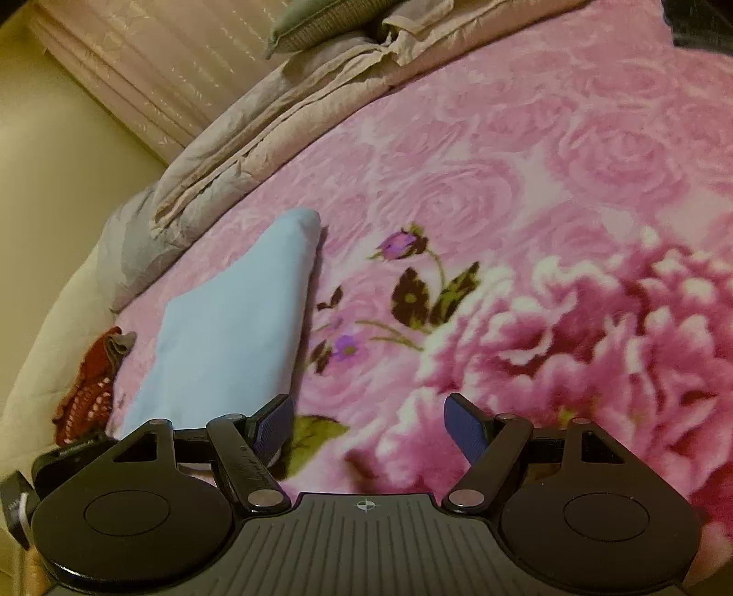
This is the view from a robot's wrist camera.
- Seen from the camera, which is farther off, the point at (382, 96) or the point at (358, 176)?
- The point at (382, 96) is farther.
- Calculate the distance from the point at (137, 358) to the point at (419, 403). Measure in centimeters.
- 64.6 centimetres or so.
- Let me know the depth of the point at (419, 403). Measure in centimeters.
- It's roughly 17.9 centimetres from the lens.
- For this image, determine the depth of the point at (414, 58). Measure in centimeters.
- The camera is 48.7 centimetres from the point at (414, 58).
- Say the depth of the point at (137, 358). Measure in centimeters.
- Around 59.9 centimetres.
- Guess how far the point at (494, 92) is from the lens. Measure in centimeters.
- It's 33.2 centimetres away.
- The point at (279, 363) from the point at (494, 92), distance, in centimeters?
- About 38.8 centimetres, straight-line.
